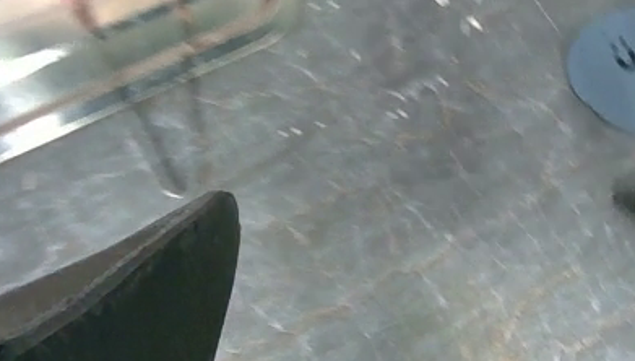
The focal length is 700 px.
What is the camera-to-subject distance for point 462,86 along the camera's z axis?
0.406 metres

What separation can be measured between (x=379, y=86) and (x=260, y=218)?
0.324 feet

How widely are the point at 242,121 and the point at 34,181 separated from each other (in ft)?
0.351

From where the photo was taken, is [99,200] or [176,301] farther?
[99,200]

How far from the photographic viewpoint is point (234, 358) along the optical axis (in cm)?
38.5

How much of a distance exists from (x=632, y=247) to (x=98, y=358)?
1.220 ft

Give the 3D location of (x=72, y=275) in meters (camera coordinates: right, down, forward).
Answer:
(-0.034, 0.013, 0.108)

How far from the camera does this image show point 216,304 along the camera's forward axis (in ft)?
0.471

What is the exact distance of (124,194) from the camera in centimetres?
39.1

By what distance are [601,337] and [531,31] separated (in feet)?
0.613

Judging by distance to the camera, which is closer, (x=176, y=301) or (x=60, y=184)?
(x=176, y=301)

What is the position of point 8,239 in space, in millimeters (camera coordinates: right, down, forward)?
(-151, 28, 387)

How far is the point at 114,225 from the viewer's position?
0.389m

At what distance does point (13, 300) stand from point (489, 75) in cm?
34.7

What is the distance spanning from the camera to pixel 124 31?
0.399 metres

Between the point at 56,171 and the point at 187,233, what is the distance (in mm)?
286

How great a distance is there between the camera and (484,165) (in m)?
0.402

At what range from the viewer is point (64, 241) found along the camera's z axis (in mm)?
388

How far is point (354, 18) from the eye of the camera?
40.8cm

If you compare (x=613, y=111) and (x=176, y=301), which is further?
(x=613, y=111)

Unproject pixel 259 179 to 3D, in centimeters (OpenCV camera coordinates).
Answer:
(-3.0, -0.1, 39.5)
